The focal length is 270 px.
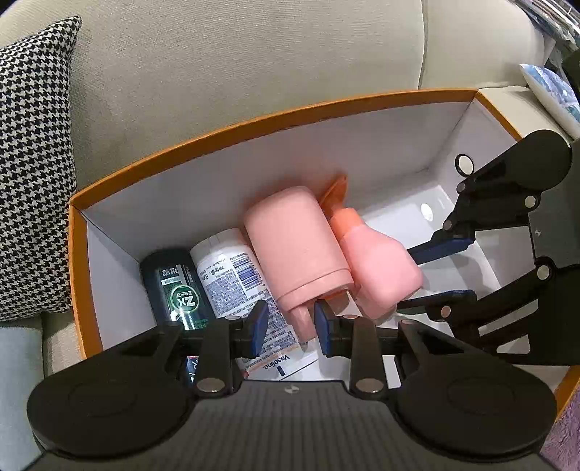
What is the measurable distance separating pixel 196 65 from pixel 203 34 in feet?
0.113

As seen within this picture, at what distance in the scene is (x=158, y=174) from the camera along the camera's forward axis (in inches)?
4.41

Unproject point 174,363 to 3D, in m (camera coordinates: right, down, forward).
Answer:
(-0.036, 0.038, 0.071)

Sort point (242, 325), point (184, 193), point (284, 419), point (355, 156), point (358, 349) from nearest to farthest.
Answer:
point (284, 419), point (358, 349), point (242, 325), point (184, 193), point (355, 156)

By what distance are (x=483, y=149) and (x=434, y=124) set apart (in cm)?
4.9

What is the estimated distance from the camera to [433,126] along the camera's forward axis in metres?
0.170

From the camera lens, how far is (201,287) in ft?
0.557

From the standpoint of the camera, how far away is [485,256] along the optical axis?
20.3 cm

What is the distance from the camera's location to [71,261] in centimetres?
8.6

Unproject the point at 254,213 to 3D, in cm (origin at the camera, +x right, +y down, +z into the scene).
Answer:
(-2.2, -1.7, 16.8)

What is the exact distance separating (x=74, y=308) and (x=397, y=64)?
0.432m

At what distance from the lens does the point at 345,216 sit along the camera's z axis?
186 millimetres

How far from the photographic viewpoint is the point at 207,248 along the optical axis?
172mm

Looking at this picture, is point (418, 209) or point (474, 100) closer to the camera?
point (474, 100)

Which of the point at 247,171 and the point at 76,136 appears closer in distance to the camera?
the point at 247,171

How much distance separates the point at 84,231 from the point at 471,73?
62.1cm

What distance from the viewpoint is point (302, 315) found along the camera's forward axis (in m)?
0.149

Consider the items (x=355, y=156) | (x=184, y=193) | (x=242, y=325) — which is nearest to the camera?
(x=242, y=325)

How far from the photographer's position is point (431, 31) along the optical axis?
0.277 meters

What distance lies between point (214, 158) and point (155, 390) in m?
0.102

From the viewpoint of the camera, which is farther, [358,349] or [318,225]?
[318,225]

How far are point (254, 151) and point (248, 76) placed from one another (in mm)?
177

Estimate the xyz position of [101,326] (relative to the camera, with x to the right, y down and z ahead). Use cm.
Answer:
(-8.2, 3.8, 9.2)
